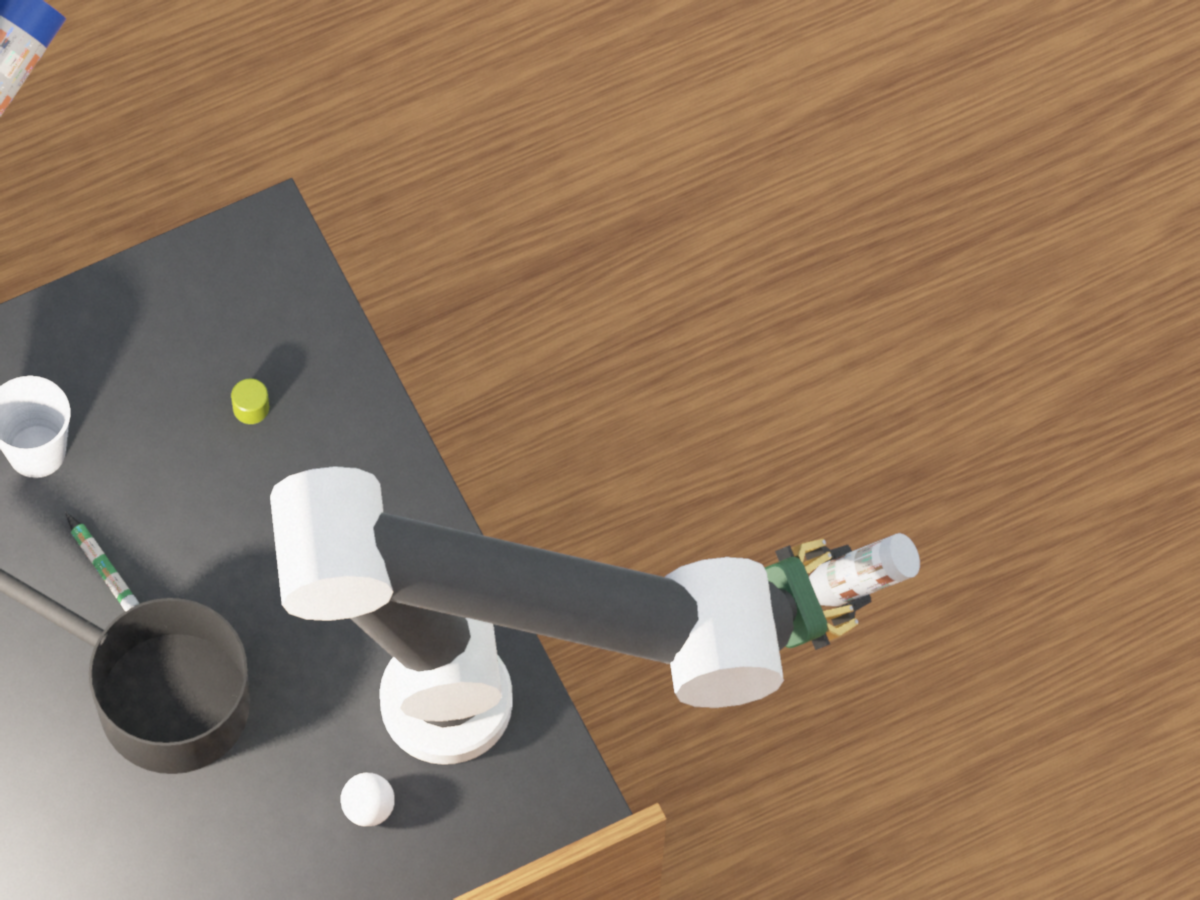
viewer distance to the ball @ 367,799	4.7m
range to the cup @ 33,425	4.9m
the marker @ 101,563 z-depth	4.9m
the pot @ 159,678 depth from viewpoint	4.8m
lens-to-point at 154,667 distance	4.8m
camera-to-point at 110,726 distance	4.7m
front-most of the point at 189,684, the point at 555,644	the point at 189,684
